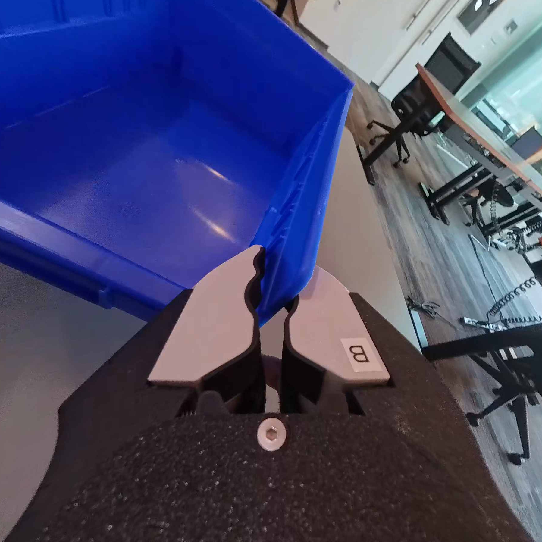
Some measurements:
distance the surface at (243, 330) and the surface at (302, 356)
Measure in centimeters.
2.1 centimeters.
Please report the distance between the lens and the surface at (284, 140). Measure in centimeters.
31.1 centimeters.
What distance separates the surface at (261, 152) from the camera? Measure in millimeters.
291 millimeters.
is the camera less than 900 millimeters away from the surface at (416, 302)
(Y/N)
N.
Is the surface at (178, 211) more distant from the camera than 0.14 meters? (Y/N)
Y.
